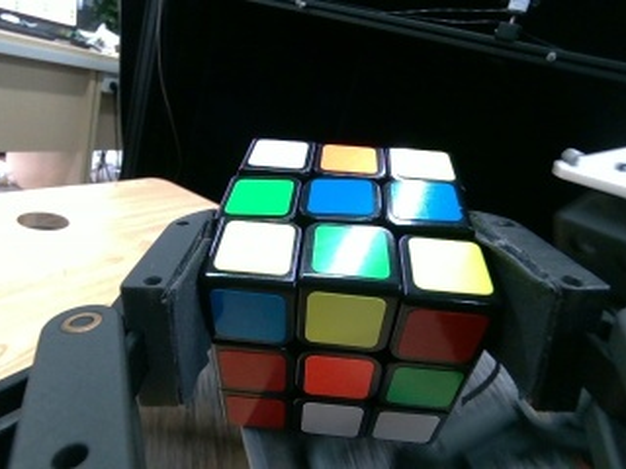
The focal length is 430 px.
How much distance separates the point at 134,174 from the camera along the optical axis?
1.478 m

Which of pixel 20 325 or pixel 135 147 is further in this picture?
pixel 135 147

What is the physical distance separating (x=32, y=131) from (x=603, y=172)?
1.865 meters

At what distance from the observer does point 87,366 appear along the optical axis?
0.194 ft

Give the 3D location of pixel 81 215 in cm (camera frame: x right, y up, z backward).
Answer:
(-26.6, 2.1, -47.5)

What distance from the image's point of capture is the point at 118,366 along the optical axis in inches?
2.33

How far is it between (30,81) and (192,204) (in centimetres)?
131.2

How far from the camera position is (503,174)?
108.0 centimetres

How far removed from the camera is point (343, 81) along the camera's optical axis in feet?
3.971

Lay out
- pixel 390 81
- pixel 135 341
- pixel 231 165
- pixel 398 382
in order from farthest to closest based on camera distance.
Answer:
pixel 231 165 > pixel 390 81 > pixel 398 382 > pixel 135 341

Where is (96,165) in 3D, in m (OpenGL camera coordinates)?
(-0.978, 0.314, -1.877)

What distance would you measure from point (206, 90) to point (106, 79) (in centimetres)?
58.8

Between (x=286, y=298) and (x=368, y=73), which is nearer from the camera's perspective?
(x=286, y=298)

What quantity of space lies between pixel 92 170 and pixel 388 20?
143.9cm

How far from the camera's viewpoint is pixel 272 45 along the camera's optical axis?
1277mm

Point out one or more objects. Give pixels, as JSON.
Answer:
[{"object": "cube", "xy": [351, 294]}]

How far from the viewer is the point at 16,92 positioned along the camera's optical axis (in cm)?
145.9

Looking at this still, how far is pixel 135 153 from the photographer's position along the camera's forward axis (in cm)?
145.3
